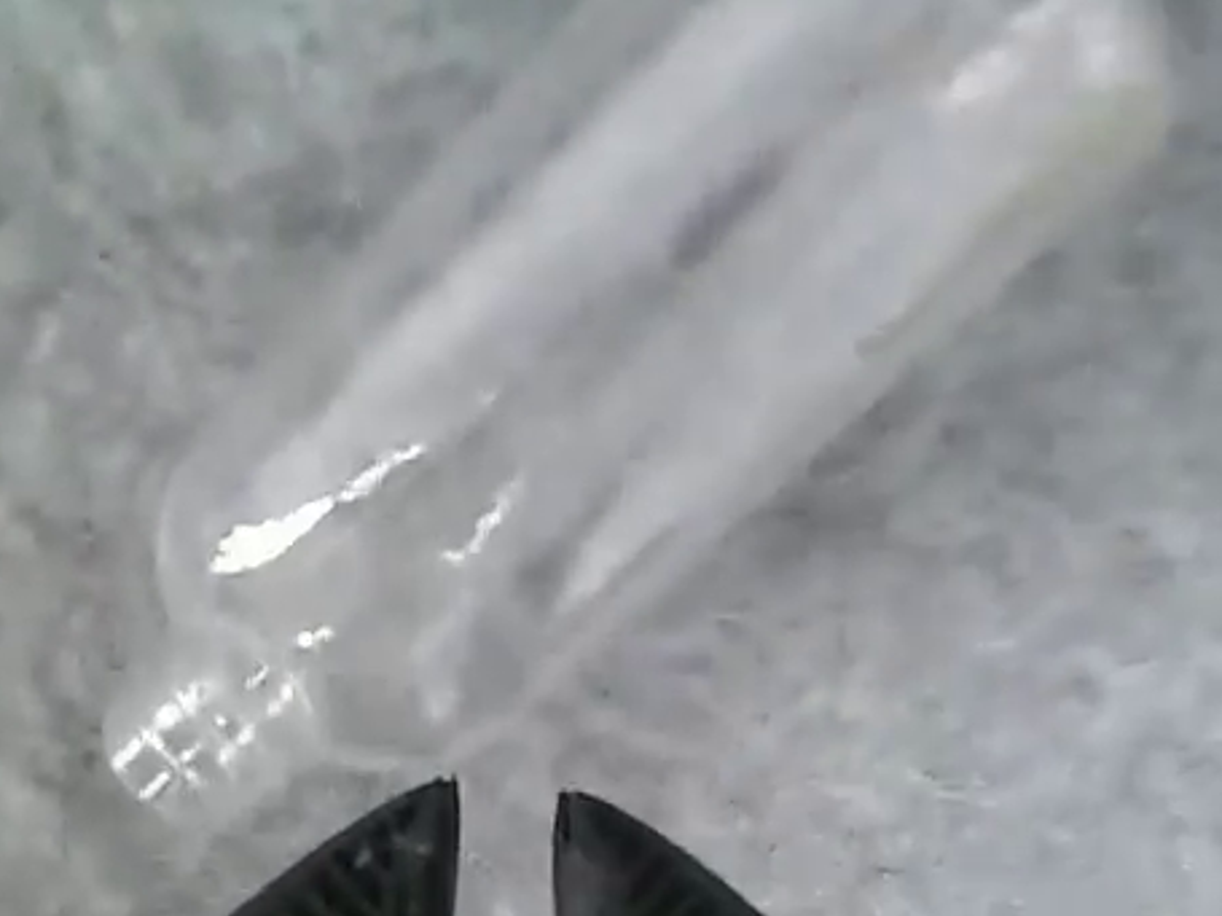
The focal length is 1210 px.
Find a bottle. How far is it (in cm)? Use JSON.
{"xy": [742, 194], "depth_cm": 12.9}
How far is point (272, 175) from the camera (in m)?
0.128
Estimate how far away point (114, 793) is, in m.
0.155
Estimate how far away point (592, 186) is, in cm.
12.8
